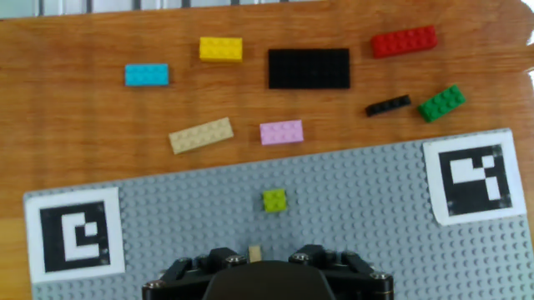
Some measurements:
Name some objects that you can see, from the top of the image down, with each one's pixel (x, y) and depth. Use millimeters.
- red lego brick: [405, 42], 293 mm
- yellow lego brick: [212, 49], 291 mm
- black lego brick: [288, 68], 297 mm
- blue lego brick: [136, 75], 295 mm
- lime green lego brick: [445, 102], 290 mm
- black lego brick: [372, 110], 291 mm
- pink lego brick: [290, 131], 288 mm
- yellow lego brick: [210, 132], 293 mm
- black and white marker: [472, 178], 293 mm
- lime green lego brick: [274, 201], 282 mm
- gray lego baseplate: [374, 202], 290 mm
- black and white marker: [72, 235], 288 mm
- beige lego brick: [254, 252], 283 mm

